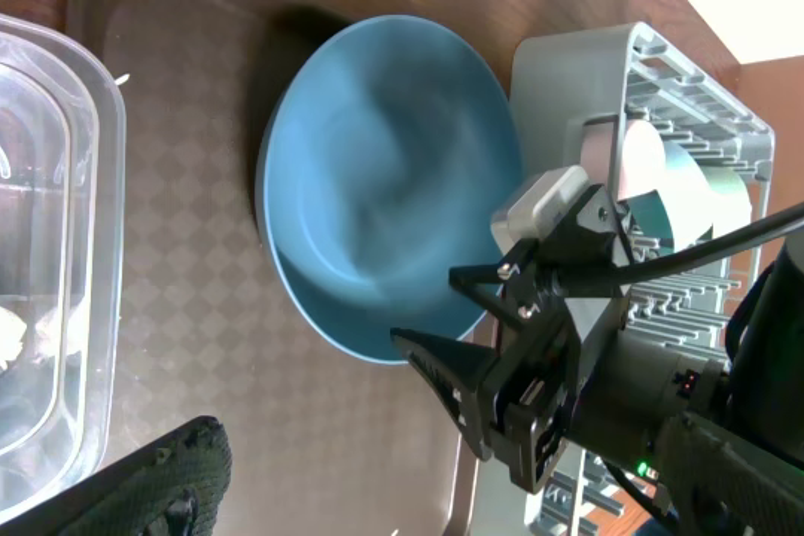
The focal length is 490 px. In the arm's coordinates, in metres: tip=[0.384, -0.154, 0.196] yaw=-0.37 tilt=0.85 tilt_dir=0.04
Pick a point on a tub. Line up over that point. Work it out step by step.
Tub: pixel (52, 224)
Spot straight below the gripper: (138, 290)
Offset right in the picture: about -0.031 m
Offset up in the picture: about 0.033 m
Picture right, in the arm's axes = (cos(yaw), sin(yaw)) = (cos(-0.37), sin(-0.37)) = (0.932, -0.362)
Picture up, in the arm's axes = (-sin(yaw), cos(yaw)) = (0.362, 0.932)
Move = offset right * picture right + offset up * picture up = -0.031 * (0.932, -0.362) + 0.033 * (0.362, 0.932) = (-0.017, 0.042) m
Goal = tip + move = (0.384, -0.154) + (-0.017, 0.042) = (0.367, -0.112) m
Length of the move = sqrt((-0.017)^2 + 0.042^2) = 0.045 m
Lined up before the move (within 0.02 m)? 0.045 >= 0.02, so no
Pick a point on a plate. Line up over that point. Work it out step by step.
Plate: pixel (378, 164)
Spot straight below the gripper: (138, 290)
Offset right in the picture: about 0.147 m
Offset up in the picture: about 0.067 m
Picture right, in the arm's axes = (cos(yaw), sin(yaw)) = (cos(-0.37), sin(-0.37)) = (0.932, -0.362)
Picture up, in the arm's axes = (-sin(yaw), cos(yaw)) = (0.362, 0.932)
Move = offset right * picture right + offset up * picture up = 0.147 * (0.932, -0.362) + 0.067 * (0.362, 0.932) = (0.161, 0.009) m
Goal = tip + move = (0.384, -0.154) + (0.161, 0.009) = (0.545, -0.145) m
Length of the move = sqrt(0.161^2 + 0.009^2) = 0.161 m
Lined up before the move (within 0.02 m)? 0.161 >= 0.02, so no
